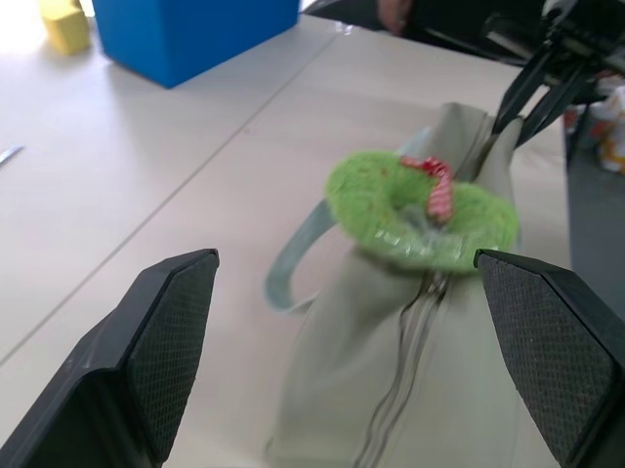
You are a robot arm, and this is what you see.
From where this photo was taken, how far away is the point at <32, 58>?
Close to 518 mm.
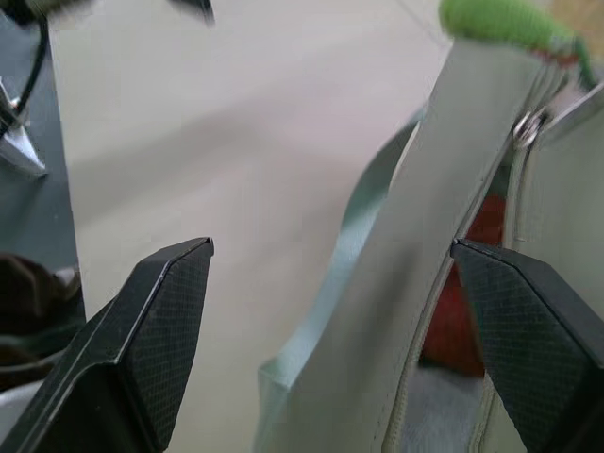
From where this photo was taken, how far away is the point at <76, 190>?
Close to 324 mm.
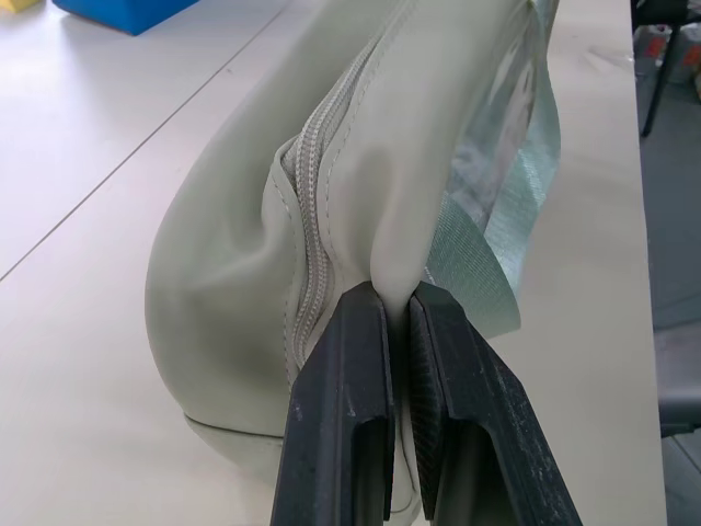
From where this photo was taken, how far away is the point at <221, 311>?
Close to 102 mm.
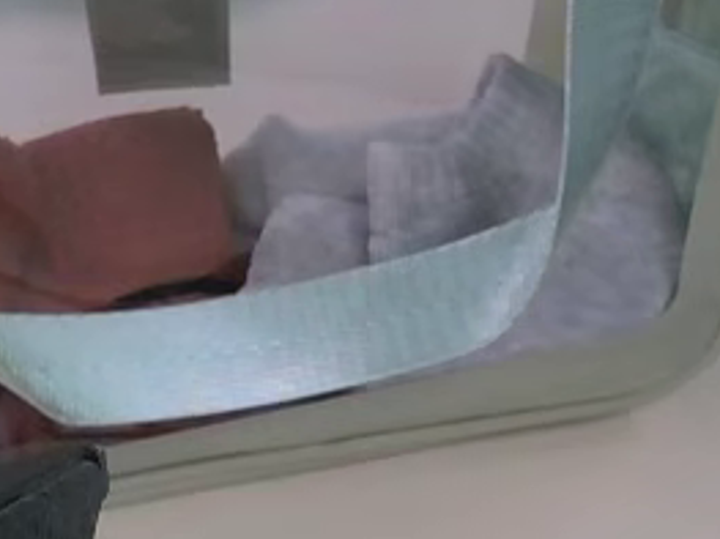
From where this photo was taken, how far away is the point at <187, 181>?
Close to 261 mm.
